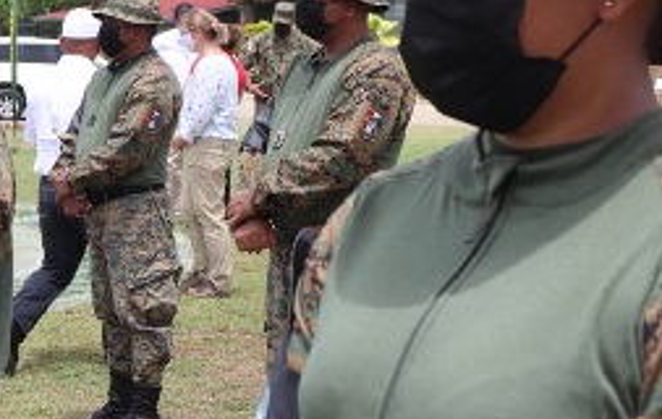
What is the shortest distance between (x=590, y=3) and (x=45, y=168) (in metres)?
9.31

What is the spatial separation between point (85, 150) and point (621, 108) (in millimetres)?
6389

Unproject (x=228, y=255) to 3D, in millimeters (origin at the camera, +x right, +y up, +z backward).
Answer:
(-793, -355, -12189)

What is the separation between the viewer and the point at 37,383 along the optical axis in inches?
360

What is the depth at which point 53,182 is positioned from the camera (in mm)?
8417

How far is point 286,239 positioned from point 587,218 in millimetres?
5186

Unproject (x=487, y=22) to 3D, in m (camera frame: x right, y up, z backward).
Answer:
(0.18, 0.22, -1.84)

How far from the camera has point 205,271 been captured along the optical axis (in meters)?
12.3

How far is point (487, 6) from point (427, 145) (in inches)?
842

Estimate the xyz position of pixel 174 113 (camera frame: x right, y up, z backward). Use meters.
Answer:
(-0.80, 0.49, -8.00)

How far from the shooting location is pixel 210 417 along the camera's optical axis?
27.7ft

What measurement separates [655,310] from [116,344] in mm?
6697

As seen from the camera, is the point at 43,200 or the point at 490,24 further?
the point at 43,200

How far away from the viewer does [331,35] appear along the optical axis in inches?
266

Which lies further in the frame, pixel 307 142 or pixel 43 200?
pixel 43 200

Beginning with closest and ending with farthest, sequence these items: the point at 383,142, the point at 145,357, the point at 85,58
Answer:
the point at 383,142, the point at 145,357, the point at 85,58

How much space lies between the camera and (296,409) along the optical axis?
6.69ft

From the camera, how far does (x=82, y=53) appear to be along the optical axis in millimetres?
10640

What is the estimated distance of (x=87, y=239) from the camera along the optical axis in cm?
870

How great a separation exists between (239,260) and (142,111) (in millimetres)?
6161

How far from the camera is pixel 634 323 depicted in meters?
1.69

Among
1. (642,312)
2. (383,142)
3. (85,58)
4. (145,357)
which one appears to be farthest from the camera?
(85,58)
